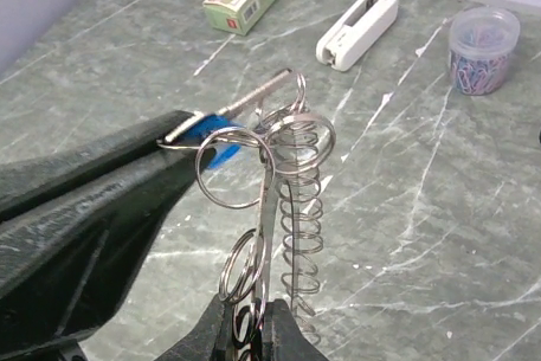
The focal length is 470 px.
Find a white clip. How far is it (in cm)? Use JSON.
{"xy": [372, 15], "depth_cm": 49.9}
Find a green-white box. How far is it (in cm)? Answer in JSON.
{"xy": [237, 4], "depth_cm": 54.3}
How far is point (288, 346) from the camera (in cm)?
9.9
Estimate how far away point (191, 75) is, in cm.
55.9
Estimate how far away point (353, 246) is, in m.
0.412
